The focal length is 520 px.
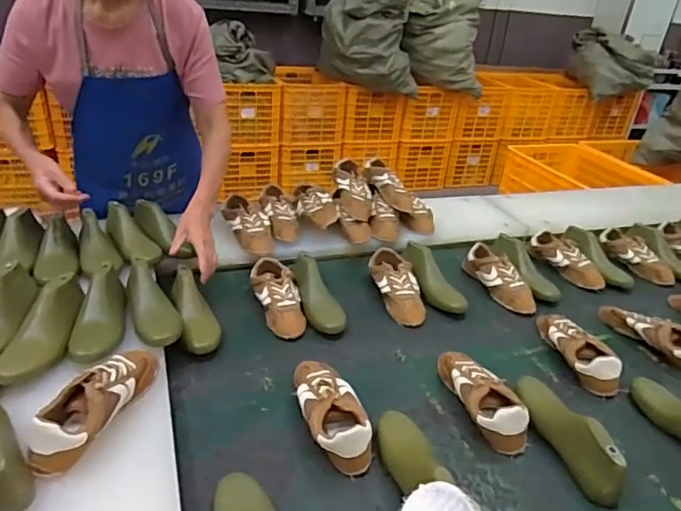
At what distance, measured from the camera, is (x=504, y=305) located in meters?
1.209

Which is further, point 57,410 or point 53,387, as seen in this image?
point 53,387

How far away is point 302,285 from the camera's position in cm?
113.5

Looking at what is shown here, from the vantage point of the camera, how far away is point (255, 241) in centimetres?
121.8

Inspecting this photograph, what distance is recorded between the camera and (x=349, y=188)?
1383 millimetres

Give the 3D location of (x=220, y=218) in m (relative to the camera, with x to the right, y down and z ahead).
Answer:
(-0.296, -0.092, 1.289)

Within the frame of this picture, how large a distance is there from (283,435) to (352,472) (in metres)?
0.127

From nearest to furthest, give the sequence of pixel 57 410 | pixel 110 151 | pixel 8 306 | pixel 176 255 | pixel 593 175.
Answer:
pixel 57 410 → pixel 8 306 → pixel 176 255 → pixel 110 151 → pixel 593 175

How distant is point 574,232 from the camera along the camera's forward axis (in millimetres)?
1419

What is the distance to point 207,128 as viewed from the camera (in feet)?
3.962

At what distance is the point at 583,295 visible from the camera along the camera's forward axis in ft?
4.223

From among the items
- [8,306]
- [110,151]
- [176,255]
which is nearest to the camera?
[8,306]

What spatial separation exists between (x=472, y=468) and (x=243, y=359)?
1.432 feet

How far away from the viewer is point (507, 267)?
123.5cm

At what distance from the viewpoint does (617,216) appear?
5.303 ft

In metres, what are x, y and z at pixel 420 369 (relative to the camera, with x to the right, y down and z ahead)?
(0.153, 0.217, 0.997)

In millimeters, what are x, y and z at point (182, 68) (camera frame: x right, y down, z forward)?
(-350, -414, 1159)

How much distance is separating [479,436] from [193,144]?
0.974 meters

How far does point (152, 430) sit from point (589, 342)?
803 millimetres

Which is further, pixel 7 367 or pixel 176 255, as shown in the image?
pixel 176 255

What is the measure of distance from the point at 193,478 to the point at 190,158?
2.833ft

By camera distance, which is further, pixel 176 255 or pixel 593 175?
pixel 593 175

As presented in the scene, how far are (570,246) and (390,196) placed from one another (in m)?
0.485
